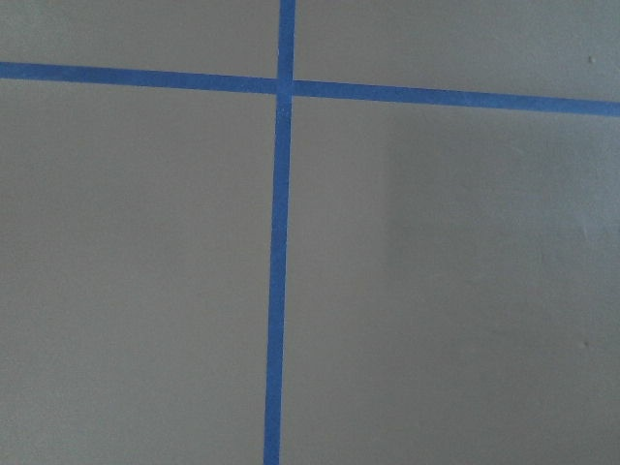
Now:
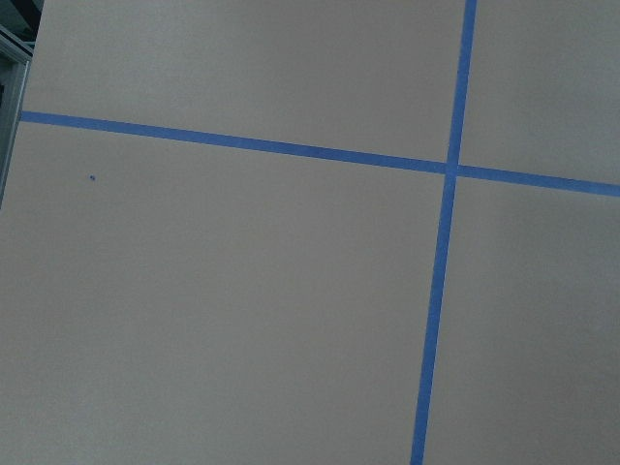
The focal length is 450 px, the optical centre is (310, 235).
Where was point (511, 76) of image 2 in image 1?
out of view
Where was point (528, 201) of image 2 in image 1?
[387, 124]
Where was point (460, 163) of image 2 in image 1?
[296, 78]
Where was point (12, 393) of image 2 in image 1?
out of view
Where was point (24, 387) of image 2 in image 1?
out of view
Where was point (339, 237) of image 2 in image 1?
[137, 195]
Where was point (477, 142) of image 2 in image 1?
[315, 47]
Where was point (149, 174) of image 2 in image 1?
out of view
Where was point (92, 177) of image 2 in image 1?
out of view
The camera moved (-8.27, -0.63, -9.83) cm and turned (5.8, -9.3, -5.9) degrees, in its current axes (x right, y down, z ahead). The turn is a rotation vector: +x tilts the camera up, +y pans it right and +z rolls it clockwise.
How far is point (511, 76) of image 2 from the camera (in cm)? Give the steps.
In image 1: out of view, so can't triangulate
Depth by eye ≈ 39.2 cm
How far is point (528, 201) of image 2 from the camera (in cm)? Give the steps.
In image 1: (387, 124)
Lens distortion: small
With the camera's turn undone = (387, 124) rotated by (-5.8, 9.3, 5.9) degrees = (472, 180)
Disparity in x = 472 - 528 = -56 px
Pixels from centre = 472 - 310 = 162 px
Depth = (focal length × move right - pixels from centre × move ahead) / disparity = (450 × (-8.27) - 162 × (-9.83)) / (-56) = (-3721.5 - (-1592.46)) / (-56) = -2129.04 / (-56) = 38.0 cm
